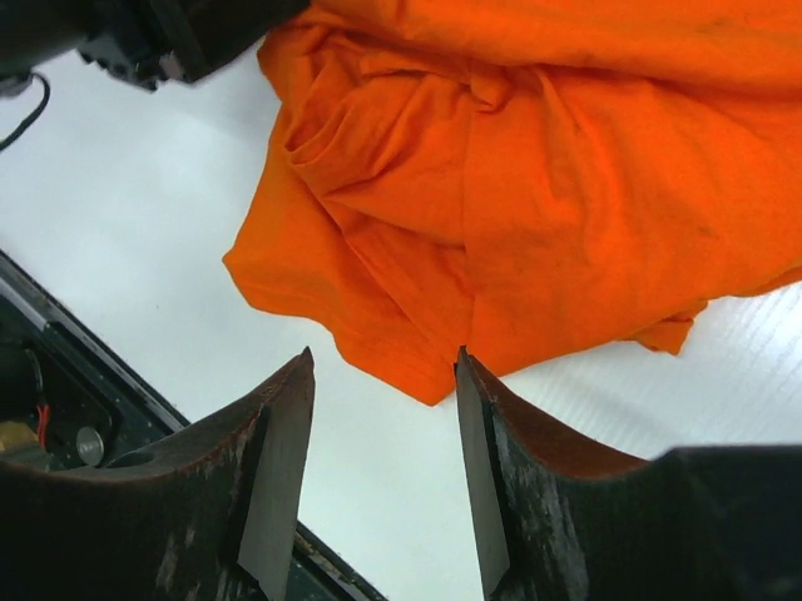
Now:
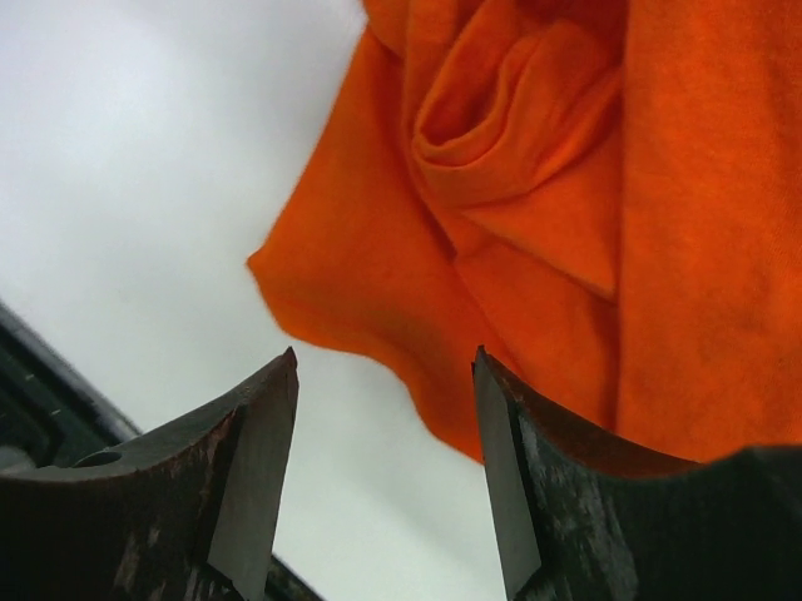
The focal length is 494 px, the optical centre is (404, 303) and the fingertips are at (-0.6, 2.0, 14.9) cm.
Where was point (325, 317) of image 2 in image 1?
[271, 288]
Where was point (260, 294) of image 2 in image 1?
[233, 281]
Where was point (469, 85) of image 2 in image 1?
[317, 119]
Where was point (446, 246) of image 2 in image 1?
[335, 226]
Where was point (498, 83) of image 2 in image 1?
[334, 115]
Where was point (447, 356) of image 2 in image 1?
[354, 307]
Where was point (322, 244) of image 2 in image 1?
[264, 239]
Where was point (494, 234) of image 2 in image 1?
[360, 212]
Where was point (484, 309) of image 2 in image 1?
[369, 267]
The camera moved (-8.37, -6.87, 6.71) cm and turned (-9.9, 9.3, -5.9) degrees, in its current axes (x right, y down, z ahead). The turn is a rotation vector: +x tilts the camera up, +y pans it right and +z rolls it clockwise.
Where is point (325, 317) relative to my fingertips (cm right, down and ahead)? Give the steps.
In image 1: (271, 288)
Lens distortion: small
Without the rotation = (271, 288) rotated by (9.9, -9.3, 5.9) degrees = (183, 178)
Shift in x = 183 - 325 = -142 px
Pixels from centre = 183 - 404 = -221 px
Depth = (focal length × move right - pixels from centre × move ahead) / shift = (494 × (-8.37) - (-221) × 6.71) / (-142) = (-4134.78 - (-1482.91)) / (-142) = -2651.87 / (-142) = 18.7 cm
Right of the camera = (x - centre x) × depth / focal length = (325 - 404) × 18.7 / 494 = -3.0 cm
Down from the camera = (y - centre y) × depth / focal length = (317 - 303) × 18.7 / 494 = 0.5 cm
Offset = (right, down, depth) - fingertips = (-3.0, 0.5, 18.7) - (-0.6, 2.0, 14.9) = (-2.4, -1.5, 3.8) cm
If I closed now, would that point be between the fingertips? no
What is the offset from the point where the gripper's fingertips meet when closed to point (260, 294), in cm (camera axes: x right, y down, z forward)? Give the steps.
In image 1: (233, 281)
Lens distortion: small
Without the rotation = (233, 281) rotated by (9.9, -9.3, 5.9) degrees = (139, 165)
Shift in y = 165 - 294 = -129 px
Pixels from centre = 165 - 303 = -138 px
Depth = (focal length × move down - pixels from centre × move ahead) / shift = (494 × (-6.87) - (-138) × 6.71) / (-129) = (-3393.78 - (-925.98)) / (-129) = -2467.8 / (-129) = 19.1 cm
Right of the camera = (x - centre x) × depth / focal length = (260 - 404) × 19.1 / 494 = -5.6 cm
Down from the camera = (y - centre y) × depth / focal length = (294 - 303) × 19.1 / 494 = -0.3 cm
Offset = (right, down, depth) - fingertips = (-5.6, -0.3, 19.1) - (-0.6, 2.0, 14.9) = (-5.0, -2.3, 4.2) cm
If I closed now, would that point be between the fingertips? no
